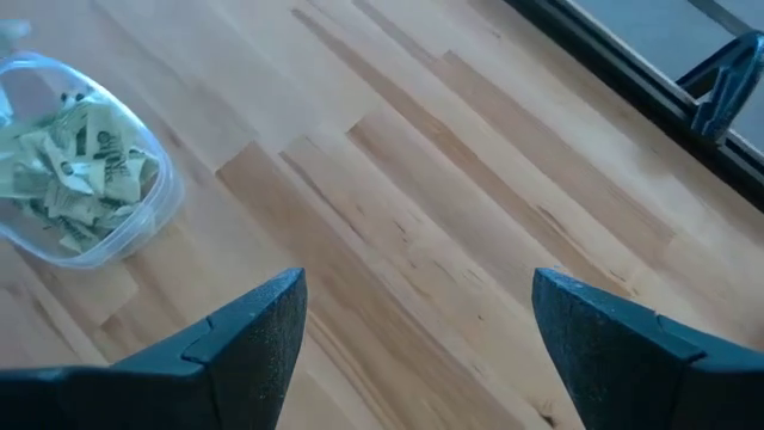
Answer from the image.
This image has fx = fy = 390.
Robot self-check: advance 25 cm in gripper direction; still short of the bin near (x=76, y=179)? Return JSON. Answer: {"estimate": false}
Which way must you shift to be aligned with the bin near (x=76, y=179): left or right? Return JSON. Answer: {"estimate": "left"}
